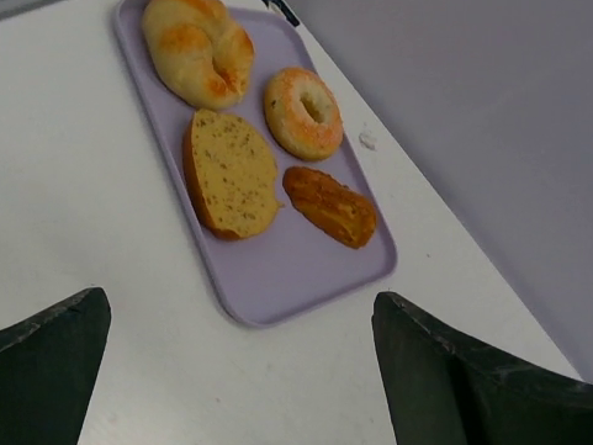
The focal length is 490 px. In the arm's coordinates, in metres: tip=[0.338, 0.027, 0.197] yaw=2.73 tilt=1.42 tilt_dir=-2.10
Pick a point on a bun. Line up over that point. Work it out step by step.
Bun: pixel (200, 51)
Spot straight below the gripper: (63, 399)
Offset right in the image ≈ 0.043 m
Offset up in the image ≈ 0.275 m
Image right, in the arm's axes = (cos(yaw), sin(yaw)) = (cos(2.73), sin(2.73)) = (-0.916, 0.400)
Image up, in the arm's axes = (-sin(yaw), cos(yaw)) = (-0.400, -0.916)
Move = offset right · image right + offset up · image up = 0.043 · (-0.916, 0.400) + 0.275 · (-0.400, -0.916) = (-0.149, -0.235) m
Goal = tip + move = (0.338, 0.027) + (-0.149, -0.235) = (0.189, -0.208) m
Length of the move = √((-0.149)² + (-0.235)²) = 0.278 m
Lined up to begin with (within 0.02 m)? 0.278 ≥ 0.02, so no
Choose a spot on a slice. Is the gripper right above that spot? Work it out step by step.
Slice: pixel (231, 171)
Spot straight below the gripper: (63, 399)
Offset right in the image ≈ 0.086 m
Offset up in the image ≈ 0.180 m
Image right, in the arm's axes = (cos(yaw), sin(yaw)) = (cos(2.73), sin(2.73)) = (-0.916, 0.400)
Image up, in the arm's axes = (-sin(yaw), cos(yaw)) = (-0.400, -0.916)
Move = offset right · image right + offset up · image up = 0.086 · (-0.916, 0.400) + 0.180 · (-0.400, -0.916) = (-0.151, -0.130) m
Goal = tip + move = (0.338, 0.027) + (-0.151, -0.130) = (0.187, -0.103) m
Length of the move = √((-0.151)² + (-0.130)²) = 0.199 m
Lined up (within 0.02 m)? 0.199 ≥ 0.02, so no
